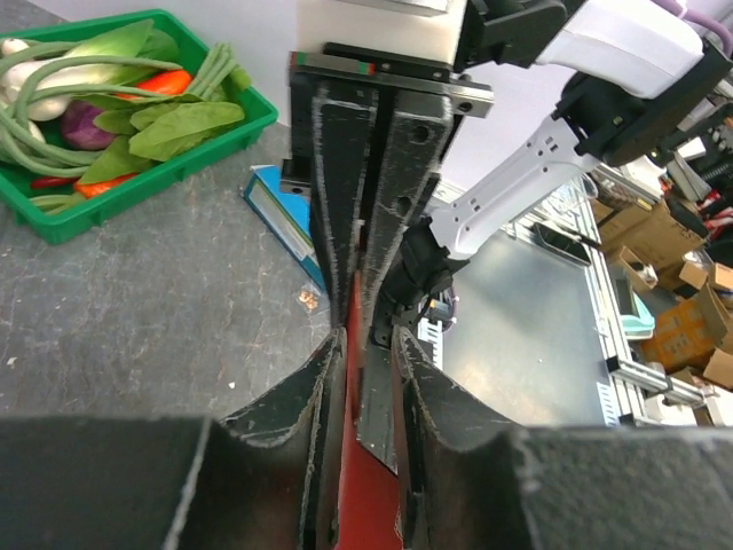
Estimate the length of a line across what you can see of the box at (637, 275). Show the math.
Real span ~ 27.1 cm
Edge pixels: (616, 253), (650, 289)
Span in pixels = sqrt((650 - 616)**2 + (289 - 253)**2) = 50 px
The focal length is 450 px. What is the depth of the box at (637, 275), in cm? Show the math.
Distance = focal length * real span / span in pixels = 450 * 27.1 / 50 = 243.9 cm
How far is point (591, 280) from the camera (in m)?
0.972
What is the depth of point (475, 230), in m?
0.538
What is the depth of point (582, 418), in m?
0.743
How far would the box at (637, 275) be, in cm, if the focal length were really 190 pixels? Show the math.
Distance = focal length * real span / span in pixels = 190 * 27.1 / 50 = 103.0 cm
